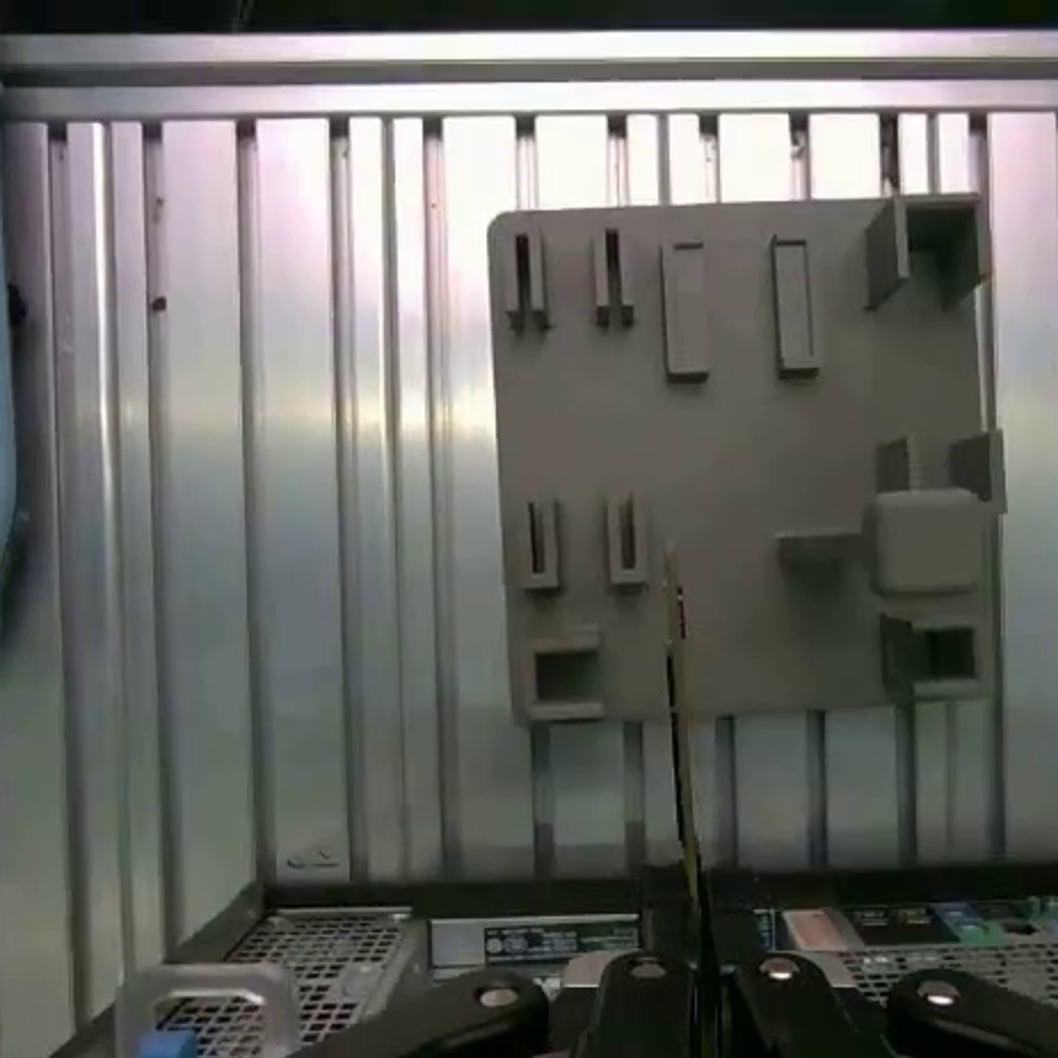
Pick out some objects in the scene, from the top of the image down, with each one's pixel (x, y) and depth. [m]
gray plastic block: [723, 387]; 0.385 m
gray plastic block: [933, 542]; 0.247 m

